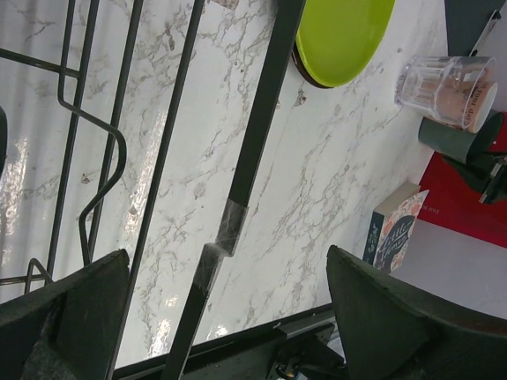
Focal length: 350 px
Operator: You're trying to reach the plate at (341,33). Move left or right?
Robot: Right
Operator: After a 40 cm push forward along its pointing axis, is the end effector still shy of the plate?
Robot: No
